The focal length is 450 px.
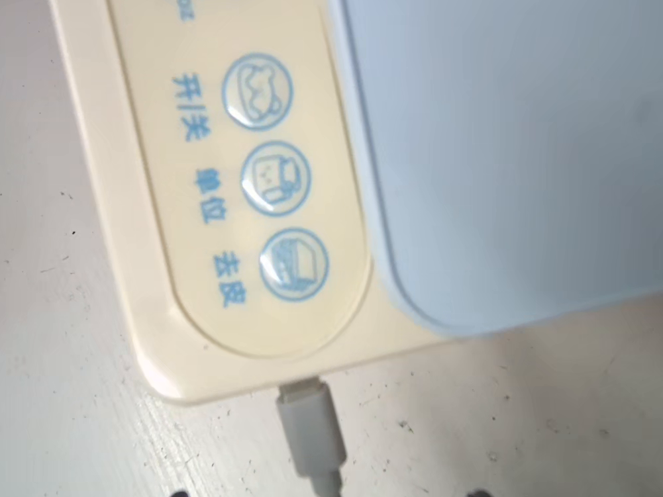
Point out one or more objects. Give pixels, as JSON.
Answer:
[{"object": "white plug", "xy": [312, 425]}]

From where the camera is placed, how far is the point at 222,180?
8.6cm

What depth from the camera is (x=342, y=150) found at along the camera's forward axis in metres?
0.086

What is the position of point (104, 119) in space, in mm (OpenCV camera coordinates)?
(-43, -23, 85)

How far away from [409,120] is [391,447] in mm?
165

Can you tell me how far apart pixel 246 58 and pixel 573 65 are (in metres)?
0.059

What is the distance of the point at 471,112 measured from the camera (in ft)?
0.258

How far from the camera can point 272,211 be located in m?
0.086

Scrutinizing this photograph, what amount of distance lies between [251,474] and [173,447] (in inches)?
1.65

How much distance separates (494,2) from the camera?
7.8cm

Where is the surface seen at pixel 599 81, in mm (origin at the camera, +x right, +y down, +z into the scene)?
(46, -27, 78)

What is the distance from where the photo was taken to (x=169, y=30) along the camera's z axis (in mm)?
87

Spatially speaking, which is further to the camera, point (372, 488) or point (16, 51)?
point (16, 51)

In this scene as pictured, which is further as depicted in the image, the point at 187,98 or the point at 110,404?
the point at 110,404

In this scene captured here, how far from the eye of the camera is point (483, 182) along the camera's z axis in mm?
77

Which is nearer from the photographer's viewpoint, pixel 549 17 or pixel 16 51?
pixel 549 17

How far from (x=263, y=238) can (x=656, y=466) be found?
0.202 m

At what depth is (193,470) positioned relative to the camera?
21.2cm
